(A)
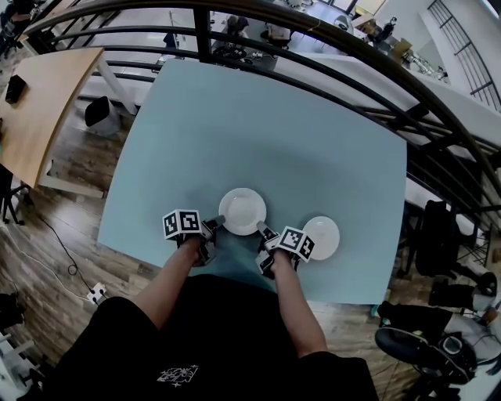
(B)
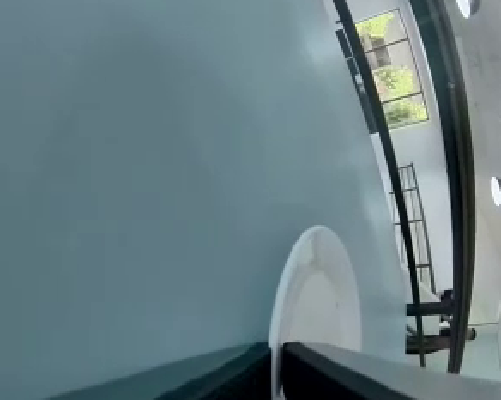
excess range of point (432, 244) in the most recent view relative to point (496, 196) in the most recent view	1.71 meters
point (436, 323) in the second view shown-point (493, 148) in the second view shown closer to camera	point (436, 323) in the second view shown
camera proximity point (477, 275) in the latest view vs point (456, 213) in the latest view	point (456, 213) in the latest view
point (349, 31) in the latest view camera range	0.60 meters
